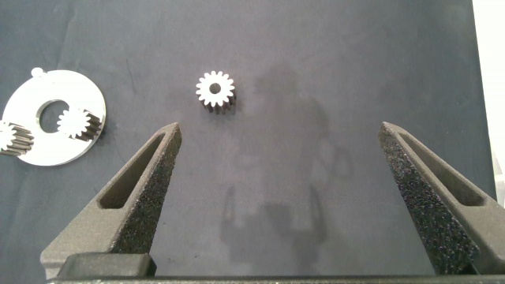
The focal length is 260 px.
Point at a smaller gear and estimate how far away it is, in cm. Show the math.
Position in the image: (80, 123)
Edge pixels: (76, 138), (82, 110)
Size in pixels = sqrt((82 - 76)^2 + (138 - 110)^2) = 29 px
Physical size: about 3.7 cm
Distance from the camera = focal length * physical size / size in pixels = 260 * 3.7 / 29 = 33.2 cm
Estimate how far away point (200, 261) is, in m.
0.321
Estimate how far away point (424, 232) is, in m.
0.090
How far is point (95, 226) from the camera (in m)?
0.072
